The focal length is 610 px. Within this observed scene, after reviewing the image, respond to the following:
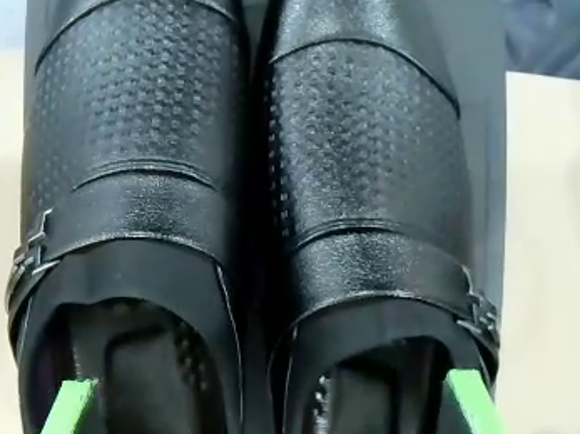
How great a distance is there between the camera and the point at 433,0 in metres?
0.244

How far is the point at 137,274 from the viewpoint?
5.65 inches

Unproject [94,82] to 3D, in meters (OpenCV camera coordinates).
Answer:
(-0.060, -0.042, 0.177)

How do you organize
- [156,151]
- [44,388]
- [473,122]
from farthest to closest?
[473,122] → [156,151] → [44,388]

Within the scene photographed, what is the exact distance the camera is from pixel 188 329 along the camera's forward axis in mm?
146

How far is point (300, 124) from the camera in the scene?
0.601 feet

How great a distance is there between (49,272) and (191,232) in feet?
0.129

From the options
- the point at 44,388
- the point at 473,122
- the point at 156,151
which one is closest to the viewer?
the point at 44,388

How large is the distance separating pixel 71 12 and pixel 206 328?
0.122 m

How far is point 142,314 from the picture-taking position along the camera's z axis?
0.144 meters

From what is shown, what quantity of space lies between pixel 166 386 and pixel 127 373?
0.40 inches

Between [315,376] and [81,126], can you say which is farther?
[81,126]

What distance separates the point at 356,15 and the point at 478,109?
0.083 metres

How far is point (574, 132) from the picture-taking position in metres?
0.372

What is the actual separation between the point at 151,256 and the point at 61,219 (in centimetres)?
3.4

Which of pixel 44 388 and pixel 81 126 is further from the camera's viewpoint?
pixel 81 126

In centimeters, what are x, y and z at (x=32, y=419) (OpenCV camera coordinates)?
(-6.8, 5.4, 14.5)

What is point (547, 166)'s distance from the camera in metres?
0.363

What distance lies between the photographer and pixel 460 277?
0.168 meters

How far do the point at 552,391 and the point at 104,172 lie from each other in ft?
0.985

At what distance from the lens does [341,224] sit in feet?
0.557

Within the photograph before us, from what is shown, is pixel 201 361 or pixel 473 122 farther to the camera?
pixel 473 122

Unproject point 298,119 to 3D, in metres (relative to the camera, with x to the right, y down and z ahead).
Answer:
(0.003, -0.030, 0.184)
